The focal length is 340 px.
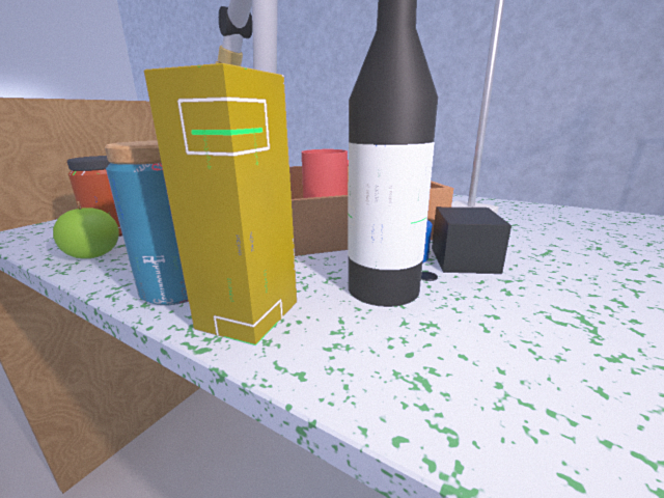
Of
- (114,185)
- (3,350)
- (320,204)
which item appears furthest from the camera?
(3,350)

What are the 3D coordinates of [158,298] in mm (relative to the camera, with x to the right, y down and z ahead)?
(-167, 47, 325)

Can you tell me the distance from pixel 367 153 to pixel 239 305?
16.2 centimetres

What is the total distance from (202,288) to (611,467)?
0.921ft

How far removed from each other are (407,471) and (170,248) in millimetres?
258

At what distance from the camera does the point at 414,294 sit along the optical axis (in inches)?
13.14

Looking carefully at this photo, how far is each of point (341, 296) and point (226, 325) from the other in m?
0.120

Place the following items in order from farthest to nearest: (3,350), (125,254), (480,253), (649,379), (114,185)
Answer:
1. (3,350)
2. (125,254)
3. (480,253)
4. (114,185)
5. (649,379)

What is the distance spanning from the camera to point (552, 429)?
19.9 centimetres

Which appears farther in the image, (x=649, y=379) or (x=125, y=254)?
(x=125, y=254)

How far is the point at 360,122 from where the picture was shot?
278 mm

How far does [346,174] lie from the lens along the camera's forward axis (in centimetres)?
59.5

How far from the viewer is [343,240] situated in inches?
18.06

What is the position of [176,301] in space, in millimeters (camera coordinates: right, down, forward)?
(-151, 51, 329)

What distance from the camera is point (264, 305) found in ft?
0.909

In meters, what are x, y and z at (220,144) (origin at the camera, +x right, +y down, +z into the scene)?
(-0.072, -0.068, 0.219)

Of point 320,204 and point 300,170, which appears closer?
point 320,204

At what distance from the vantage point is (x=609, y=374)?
24.0cm

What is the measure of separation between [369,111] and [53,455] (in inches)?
41.09

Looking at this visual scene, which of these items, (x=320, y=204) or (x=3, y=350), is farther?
(x=3, y=350)

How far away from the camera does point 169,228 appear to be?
11.99 inches

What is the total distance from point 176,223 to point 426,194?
0.210 meters

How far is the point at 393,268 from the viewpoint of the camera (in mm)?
311
